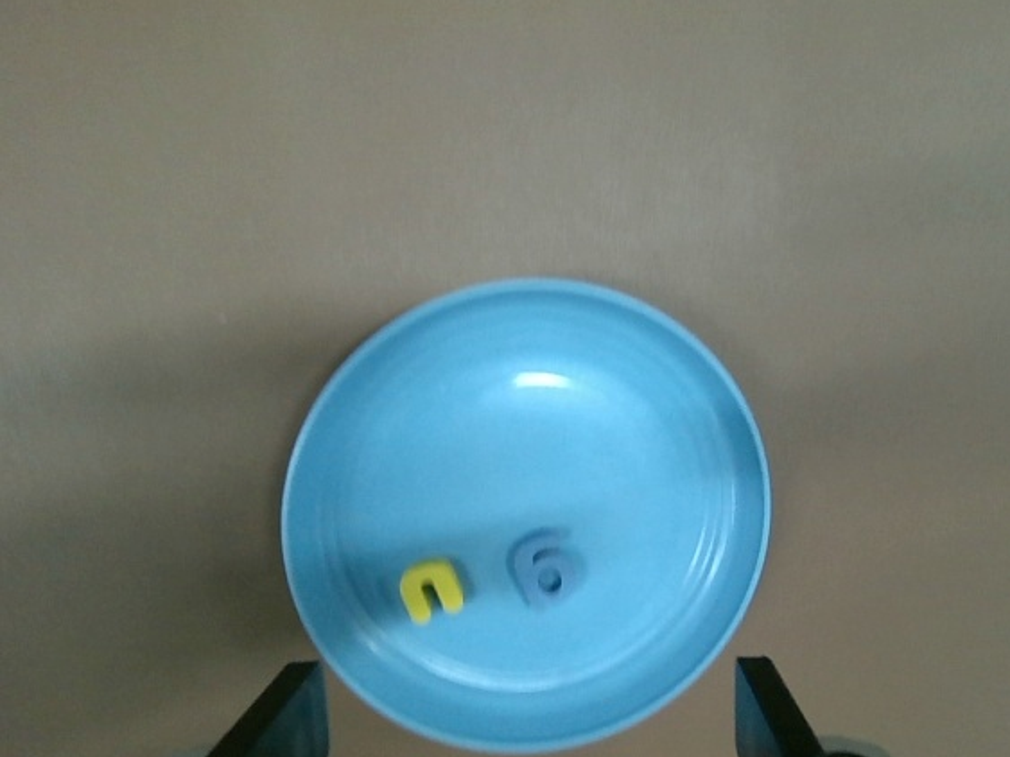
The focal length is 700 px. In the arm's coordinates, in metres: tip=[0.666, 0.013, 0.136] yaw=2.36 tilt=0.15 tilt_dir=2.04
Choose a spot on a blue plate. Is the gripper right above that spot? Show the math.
Blue plate: pixel (531, 456)
Where the gripper would land: (502, 505)
Offset right in the picture ≈ 0.013 m
Offset up in the picture ≈ 0.021 m
Picture right, in the arm's axes = (cos(yaw), sin(yaw)) = (cos(2.36), sin(2.36)) = (-0.710, 0.704)
Picture up, in the arm's axes = (-sin(yaw), cos(yaw)) = (-0.704, -0.710)
Move = offset right * picture right + offset up * picture up = 0.013 * (-0.710, 0.704) + 0.021 * (-0.704, -0.710) = (-0.024, -0.006) m
New position = tip + move = (0.666, 0.013) + (-0.024, -0.006) = (0.642, 0.007) m
Length of the move = sqrt((-0.024)^2 + (-0.006)^2) = 0.025 m
Lined up (within 0.02 m)? 0.025 >= 0.02, so no
